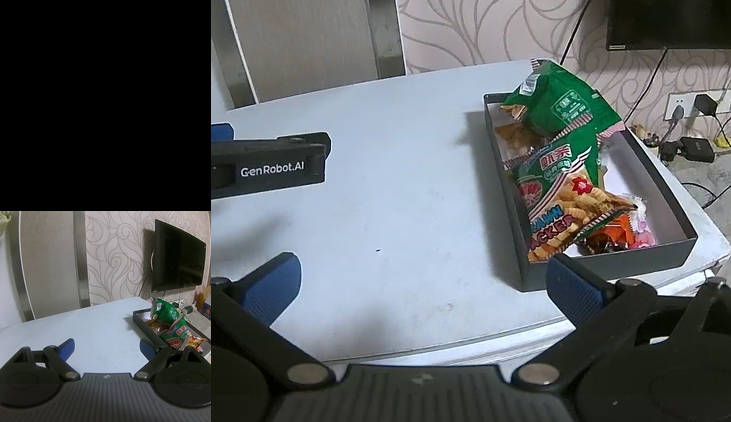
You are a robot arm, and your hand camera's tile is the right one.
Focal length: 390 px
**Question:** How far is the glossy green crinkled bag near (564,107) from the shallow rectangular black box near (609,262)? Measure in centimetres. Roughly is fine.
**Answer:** 18 cm

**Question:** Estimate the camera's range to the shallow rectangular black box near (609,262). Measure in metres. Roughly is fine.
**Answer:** 0.35 m

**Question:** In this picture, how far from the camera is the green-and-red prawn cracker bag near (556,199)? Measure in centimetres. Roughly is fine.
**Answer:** 36 cm

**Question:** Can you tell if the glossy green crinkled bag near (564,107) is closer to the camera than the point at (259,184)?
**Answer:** No

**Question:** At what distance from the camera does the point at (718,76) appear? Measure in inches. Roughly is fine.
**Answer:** 40 in

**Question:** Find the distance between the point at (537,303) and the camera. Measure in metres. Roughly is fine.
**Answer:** 0.36 m

